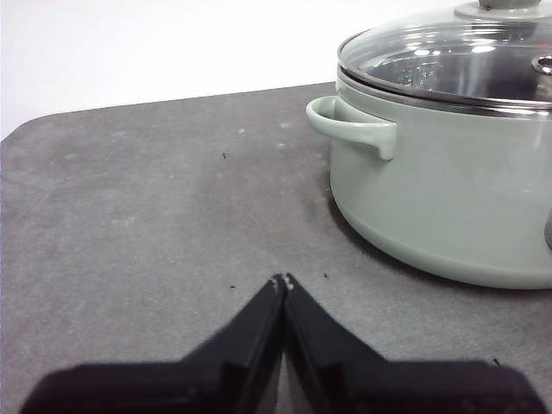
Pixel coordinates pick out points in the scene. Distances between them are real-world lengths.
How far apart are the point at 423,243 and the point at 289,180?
0.202m

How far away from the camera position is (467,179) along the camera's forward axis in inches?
8.85

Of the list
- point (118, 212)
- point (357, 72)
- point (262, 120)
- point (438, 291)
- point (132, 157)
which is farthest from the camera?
point (262, 120)

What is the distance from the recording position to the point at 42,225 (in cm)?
39.4

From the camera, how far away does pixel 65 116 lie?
70.1 cm

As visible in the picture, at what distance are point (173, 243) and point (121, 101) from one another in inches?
19.01

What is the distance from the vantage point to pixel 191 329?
269 millimetres

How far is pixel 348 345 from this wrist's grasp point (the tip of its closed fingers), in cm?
5.0

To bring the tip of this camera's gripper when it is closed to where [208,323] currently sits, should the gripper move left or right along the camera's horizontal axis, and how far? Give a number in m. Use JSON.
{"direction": "left", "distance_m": 0.051}

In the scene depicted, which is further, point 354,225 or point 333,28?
point 333,28

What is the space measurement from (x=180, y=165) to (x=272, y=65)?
35.1 cm

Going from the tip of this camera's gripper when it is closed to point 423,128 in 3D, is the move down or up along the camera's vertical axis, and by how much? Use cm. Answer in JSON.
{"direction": "up", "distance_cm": 7.3}

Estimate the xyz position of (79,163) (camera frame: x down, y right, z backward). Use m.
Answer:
(-0.058, -0.266, -0.517)

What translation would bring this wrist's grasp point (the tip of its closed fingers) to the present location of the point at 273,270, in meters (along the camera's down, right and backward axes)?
(0.024, -0.007, -0.181)

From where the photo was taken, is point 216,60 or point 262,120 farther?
point 216,60

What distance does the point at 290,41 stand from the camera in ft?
2.393

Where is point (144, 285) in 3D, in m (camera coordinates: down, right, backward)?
(0.062, -0.108, -0.309)

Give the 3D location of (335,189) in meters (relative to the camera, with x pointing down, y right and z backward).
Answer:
(-0.016, 0.046, -0.337)

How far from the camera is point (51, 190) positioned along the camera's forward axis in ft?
1.504

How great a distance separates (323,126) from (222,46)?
1.761 feet

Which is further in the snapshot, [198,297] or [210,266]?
[210,266]

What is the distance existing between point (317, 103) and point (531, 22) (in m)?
0.144

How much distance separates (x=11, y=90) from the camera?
683 mm

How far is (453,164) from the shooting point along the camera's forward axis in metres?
0.225

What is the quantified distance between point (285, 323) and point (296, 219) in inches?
10.32

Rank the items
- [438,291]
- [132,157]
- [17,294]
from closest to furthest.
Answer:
[438,291], [17,294], [132,157]

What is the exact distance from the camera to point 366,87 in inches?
9.95
